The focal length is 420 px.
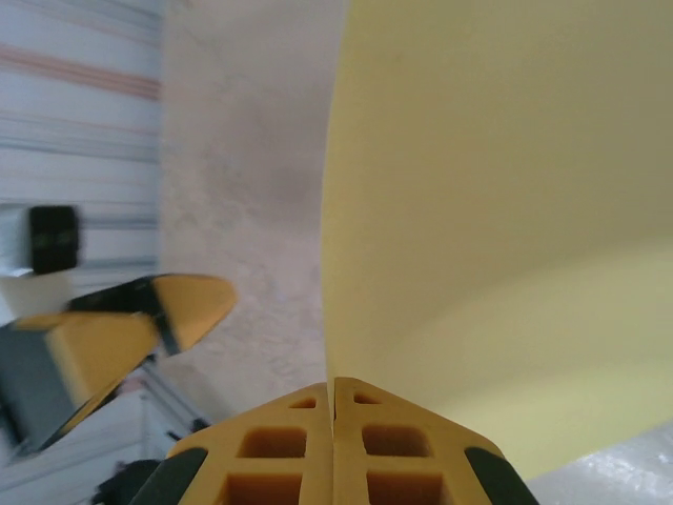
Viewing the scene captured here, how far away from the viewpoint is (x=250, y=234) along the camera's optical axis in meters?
0.484

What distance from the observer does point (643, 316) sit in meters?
0.216

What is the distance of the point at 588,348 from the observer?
0.752 feet

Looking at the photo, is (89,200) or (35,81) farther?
(89,200)

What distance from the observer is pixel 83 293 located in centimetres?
65.4

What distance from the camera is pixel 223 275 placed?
0.534 metres

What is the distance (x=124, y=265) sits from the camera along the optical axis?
0.690 meters

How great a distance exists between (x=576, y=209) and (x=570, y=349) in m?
0.079

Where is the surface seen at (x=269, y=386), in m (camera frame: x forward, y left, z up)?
(0.471, 0.073, -0.156)

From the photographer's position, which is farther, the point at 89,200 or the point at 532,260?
the point at 89,200

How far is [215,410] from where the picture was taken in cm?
57.1

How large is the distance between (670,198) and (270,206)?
1.125ft

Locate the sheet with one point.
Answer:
(505, 201)

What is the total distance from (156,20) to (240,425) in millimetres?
754

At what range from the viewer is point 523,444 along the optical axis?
0.247 m

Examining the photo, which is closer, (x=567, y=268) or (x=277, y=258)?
(x=567, y=268)

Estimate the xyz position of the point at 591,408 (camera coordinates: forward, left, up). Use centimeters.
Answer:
(23.3, -14.6, -9.0)

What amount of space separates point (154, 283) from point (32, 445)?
0.429 ft
